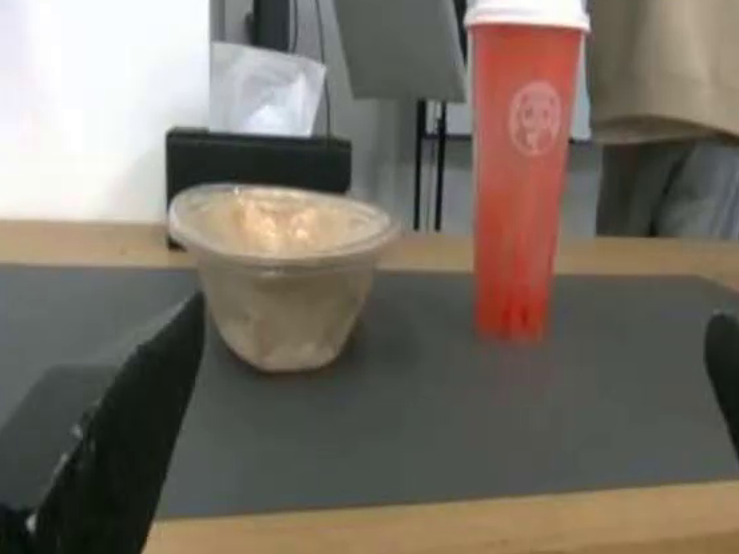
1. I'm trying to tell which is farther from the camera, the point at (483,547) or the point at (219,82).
Probably the point at (219,82).
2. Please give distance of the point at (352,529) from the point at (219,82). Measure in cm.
54.9 cm
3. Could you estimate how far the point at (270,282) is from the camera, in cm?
About 35.6 cm.
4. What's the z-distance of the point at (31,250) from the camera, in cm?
Around 66.5 cm.
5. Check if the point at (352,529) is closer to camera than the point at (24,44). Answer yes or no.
Yes
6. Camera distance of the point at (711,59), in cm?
Around 113.8 cm.
